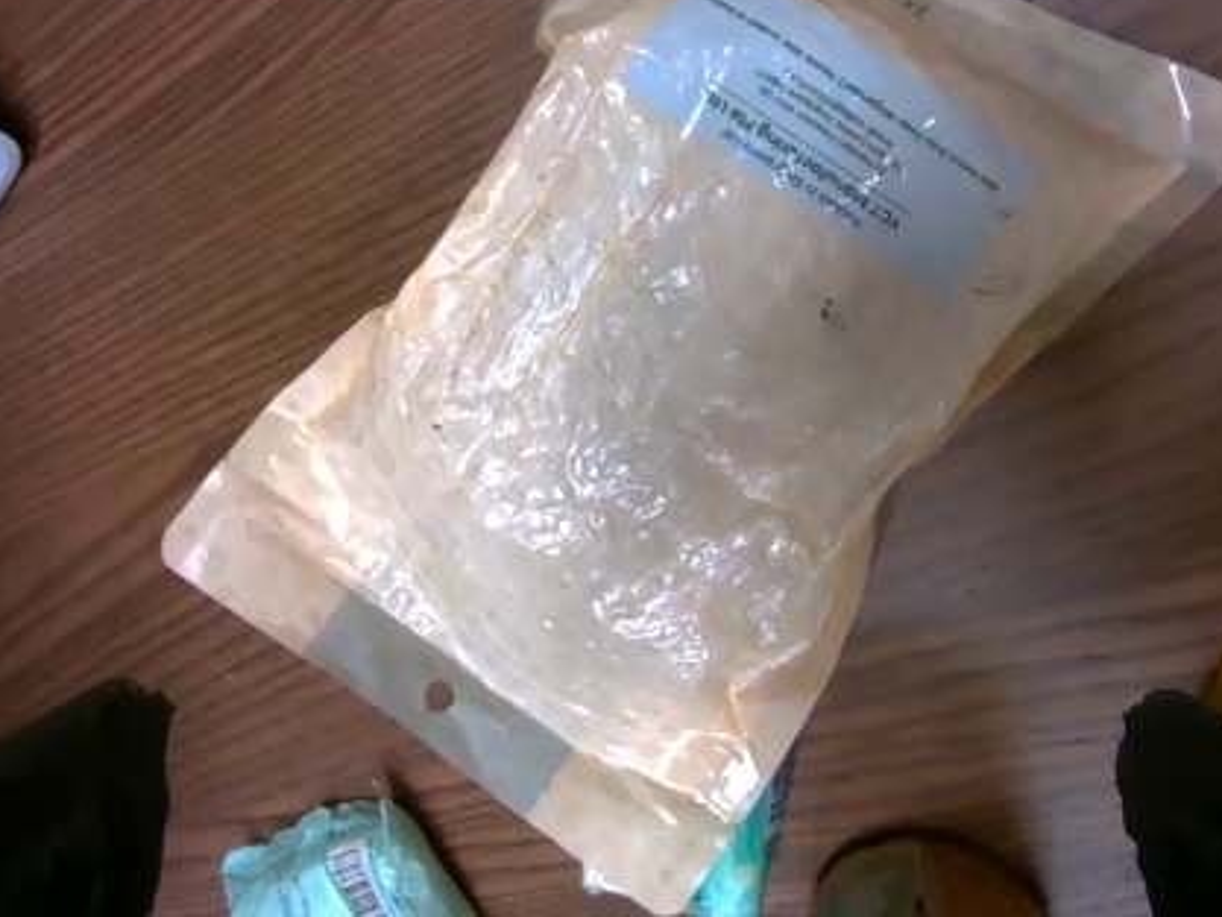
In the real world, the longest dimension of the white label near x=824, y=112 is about 0.076m.
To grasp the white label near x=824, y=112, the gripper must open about 0.031m.
